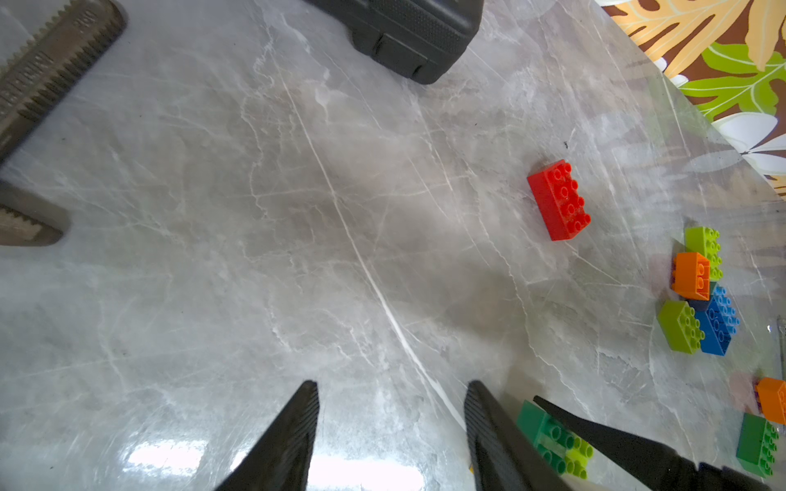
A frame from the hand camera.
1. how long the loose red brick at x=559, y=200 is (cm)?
I'd guess 6.5 cm.
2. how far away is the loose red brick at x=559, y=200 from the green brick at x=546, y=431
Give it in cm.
I'd say 17.6 cm.
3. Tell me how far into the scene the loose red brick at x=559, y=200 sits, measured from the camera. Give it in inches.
Its depth is about 9.9 in.
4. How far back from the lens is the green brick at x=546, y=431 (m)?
Maybe 0.190 m.
